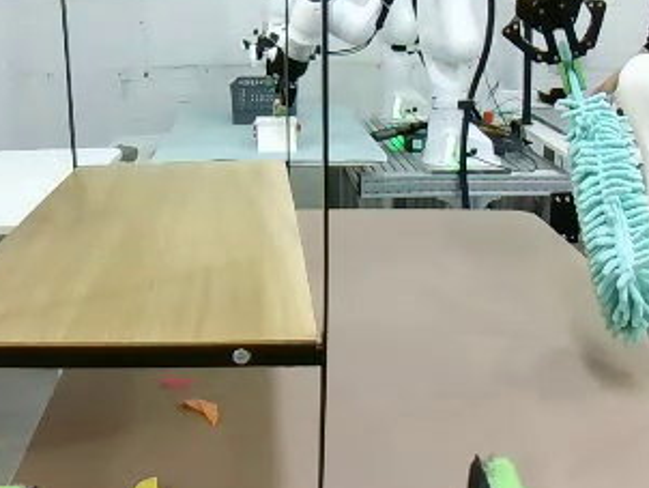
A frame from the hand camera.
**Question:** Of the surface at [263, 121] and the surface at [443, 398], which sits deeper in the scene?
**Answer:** surface at [263, 121]

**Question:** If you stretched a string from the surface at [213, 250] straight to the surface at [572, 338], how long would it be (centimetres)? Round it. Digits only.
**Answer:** 42

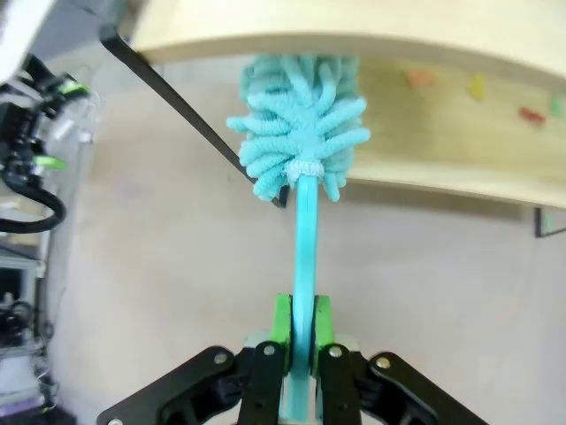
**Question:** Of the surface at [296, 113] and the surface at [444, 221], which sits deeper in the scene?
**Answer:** surface at [444, 221]

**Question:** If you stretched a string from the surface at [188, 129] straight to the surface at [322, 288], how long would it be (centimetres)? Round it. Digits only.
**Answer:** 35

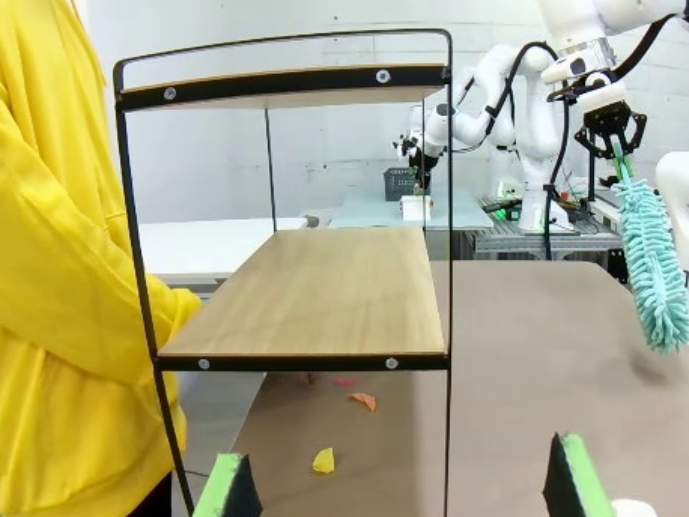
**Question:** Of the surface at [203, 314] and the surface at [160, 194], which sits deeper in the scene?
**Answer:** surface at [160, 194]

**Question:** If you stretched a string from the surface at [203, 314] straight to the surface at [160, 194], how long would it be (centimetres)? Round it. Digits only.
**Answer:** 203

